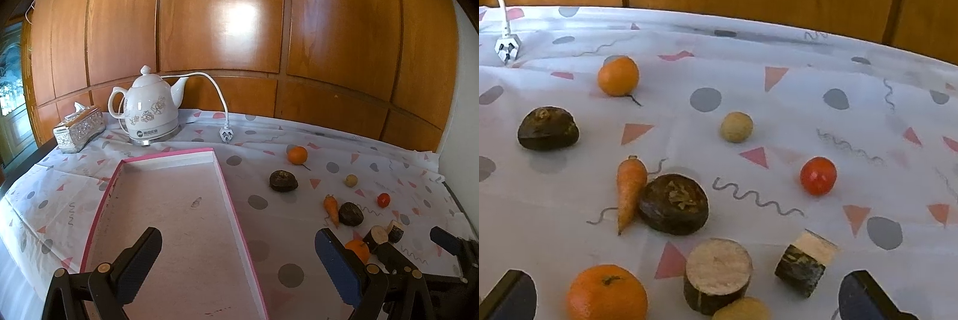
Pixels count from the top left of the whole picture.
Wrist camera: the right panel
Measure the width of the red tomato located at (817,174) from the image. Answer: 2.9 centimetres
